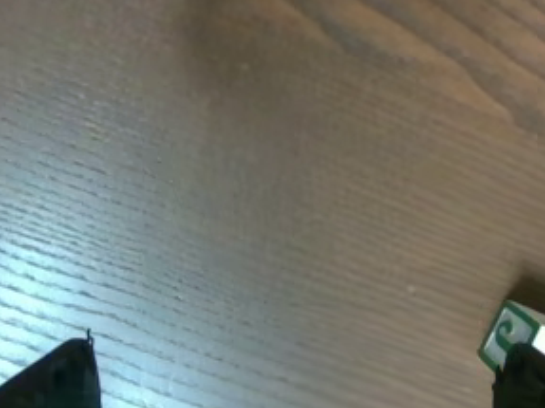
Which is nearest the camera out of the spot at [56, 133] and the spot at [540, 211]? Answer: The spot at [56, 133]
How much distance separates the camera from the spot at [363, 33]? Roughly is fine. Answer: 244 millimetres
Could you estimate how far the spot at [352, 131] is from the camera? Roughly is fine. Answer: 252 millimetres
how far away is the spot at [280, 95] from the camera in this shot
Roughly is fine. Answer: 244 millimetres
